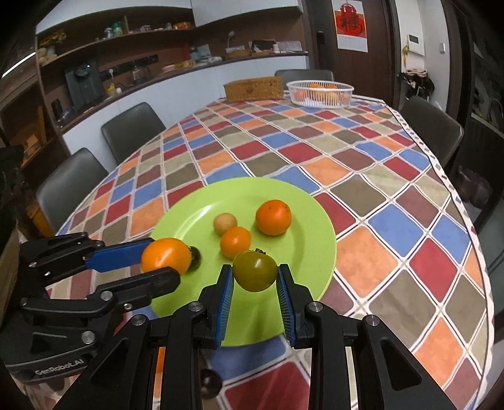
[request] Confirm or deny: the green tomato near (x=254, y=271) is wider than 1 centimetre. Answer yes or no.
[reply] Yes.
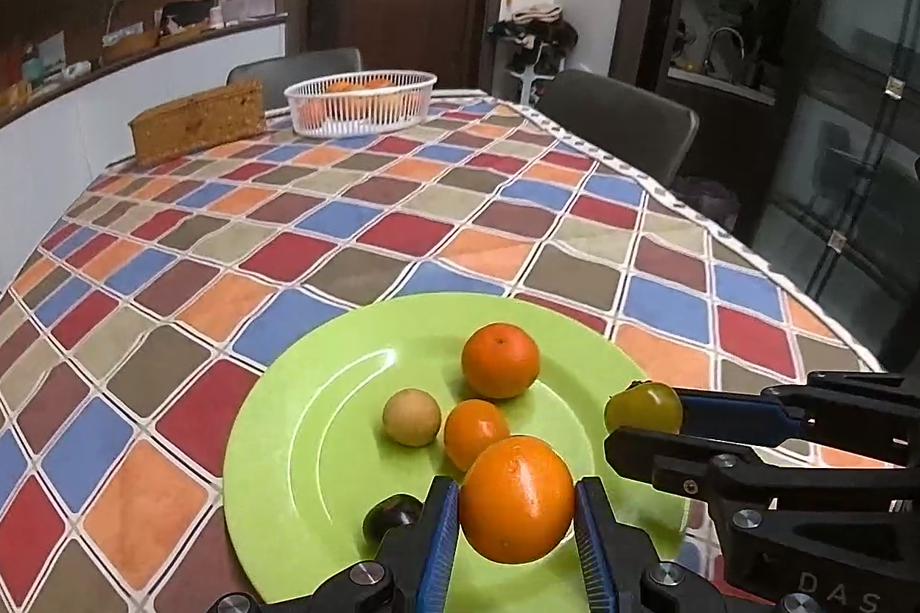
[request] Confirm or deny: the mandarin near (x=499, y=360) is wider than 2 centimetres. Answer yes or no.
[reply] Yes.
